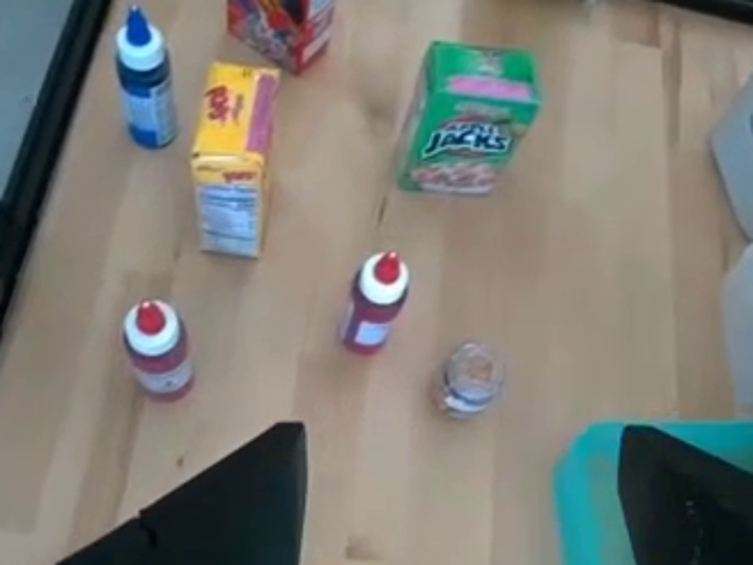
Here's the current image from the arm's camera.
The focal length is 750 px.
Q: Should the yellow carton near (233, 136) be moved right or left so that it lands in the horizontal middle of the photo?
A: right
Q: In relation to the yellow carton near (233, 136), is the small green cereal carton near (478, 97) right or left in the image?
A: right
Q: Is the small green cereal carton near (478, 97) narrow enough for the fingers, given they open to 0.03 meters? Reply YES or NO.
A: NO
Q: If the fingers spread to 0.018 meters, is the yellow carton near (233, 136) too wide for them? Reply YES or NO.
A: YES
